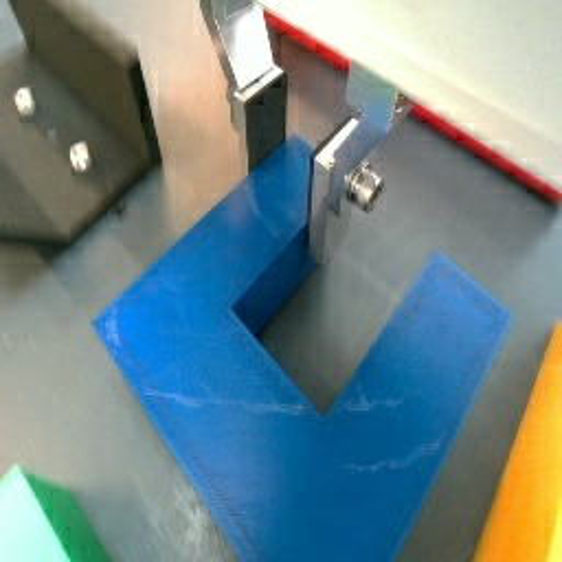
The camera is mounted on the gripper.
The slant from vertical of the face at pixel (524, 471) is 1 deg.
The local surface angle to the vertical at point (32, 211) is 37 deg.
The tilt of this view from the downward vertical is 32 deg.
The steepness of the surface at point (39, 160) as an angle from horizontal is 1 deg.
